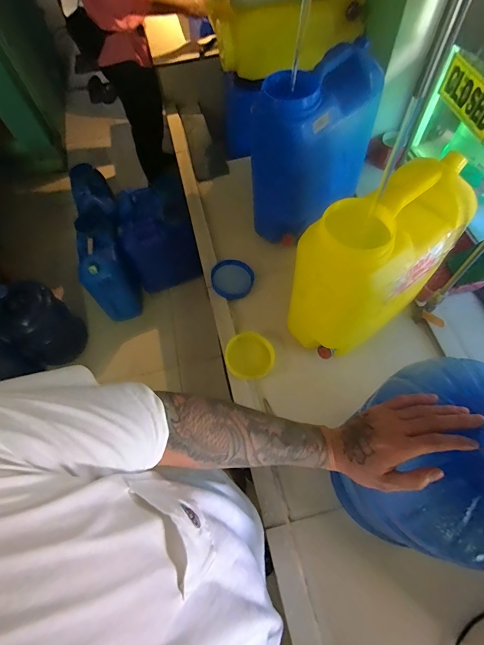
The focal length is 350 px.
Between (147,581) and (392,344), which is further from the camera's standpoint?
(392,344)

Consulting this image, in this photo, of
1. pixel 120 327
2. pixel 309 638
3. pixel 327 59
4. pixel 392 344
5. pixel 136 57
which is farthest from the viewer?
pixel 120 327

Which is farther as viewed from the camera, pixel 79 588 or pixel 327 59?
pixel 327 59

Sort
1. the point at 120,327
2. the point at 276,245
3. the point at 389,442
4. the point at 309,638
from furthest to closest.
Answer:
the point at 120,327 > the point at 276,245 > the point at 309,638 > the point at 389,442

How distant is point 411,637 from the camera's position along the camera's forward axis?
59.3 cm

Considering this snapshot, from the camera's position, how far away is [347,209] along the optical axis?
546mm

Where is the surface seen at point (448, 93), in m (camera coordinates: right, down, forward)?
(0.561, -0.623, 0.941)

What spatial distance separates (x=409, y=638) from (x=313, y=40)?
1.425m

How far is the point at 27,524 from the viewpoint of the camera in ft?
0.558

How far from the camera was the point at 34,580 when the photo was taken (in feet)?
0.523

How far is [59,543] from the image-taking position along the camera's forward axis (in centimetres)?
17.5

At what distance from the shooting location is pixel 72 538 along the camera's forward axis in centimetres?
18.1

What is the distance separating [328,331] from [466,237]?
1.545 feet

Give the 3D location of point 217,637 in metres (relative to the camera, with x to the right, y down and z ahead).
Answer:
(-0.017, 0.227, 0.249)

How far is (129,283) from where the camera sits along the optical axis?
1.584 m

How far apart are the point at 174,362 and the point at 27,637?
155.6 centimetres

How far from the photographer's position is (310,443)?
42.3 centimetres

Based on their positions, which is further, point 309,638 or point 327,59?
point 327,59

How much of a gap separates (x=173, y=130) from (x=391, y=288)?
3.635 ft

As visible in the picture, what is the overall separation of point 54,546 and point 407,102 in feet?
4.320

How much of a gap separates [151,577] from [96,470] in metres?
0.079

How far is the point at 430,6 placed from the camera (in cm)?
87.4

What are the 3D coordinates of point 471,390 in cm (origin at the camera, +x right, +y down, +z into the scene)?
(28.5, 8.4, 43.0)
